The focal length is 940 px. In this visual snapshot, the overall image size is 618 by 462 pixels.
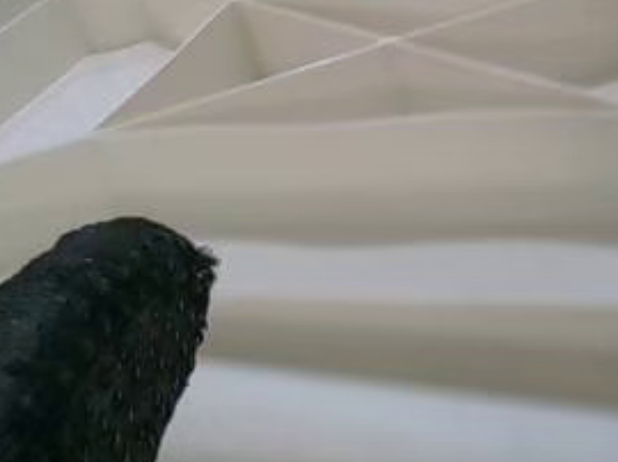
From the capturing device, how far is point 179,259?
97mm

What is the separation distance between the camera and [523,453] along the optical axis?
0.132 metres

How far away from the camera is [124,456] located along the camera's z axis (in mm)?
84

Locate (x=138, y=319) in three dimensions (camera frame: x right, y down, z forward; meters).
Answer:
(-0.015, 0.008, 0.086)

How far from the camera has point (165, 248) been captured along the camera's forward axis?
9.5cm

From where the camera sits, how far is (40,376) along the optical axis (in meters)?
0.072

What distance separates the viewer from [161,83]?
301mm

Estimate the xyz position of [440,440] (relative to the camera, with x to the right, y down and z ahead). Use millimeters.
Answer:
(20, 31, 139)

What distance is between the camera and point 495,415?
139 mm

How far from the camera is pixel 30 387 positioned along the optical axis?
7.1 cm

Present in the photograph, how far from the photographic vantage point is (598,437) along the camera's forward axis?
129 mm

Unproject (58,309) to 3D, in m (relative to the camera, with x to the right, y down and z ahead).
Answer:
(-0.020, 0.006, 0.079)
